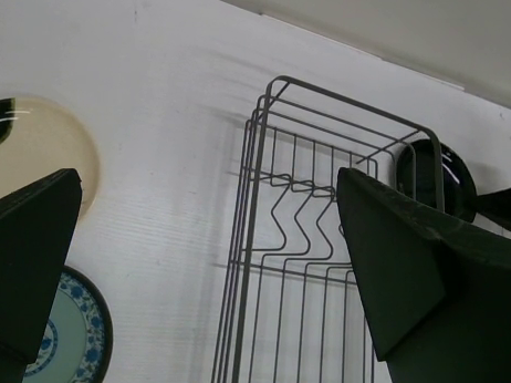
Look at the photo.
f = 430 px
To make the centring error on the cream plate at (11, 141) worse, should the camera be rotated right or left?
right
To shove the blue-patterned plate at (77, 342) toward the middle of the image, which side of it do you press on, left or right?
left
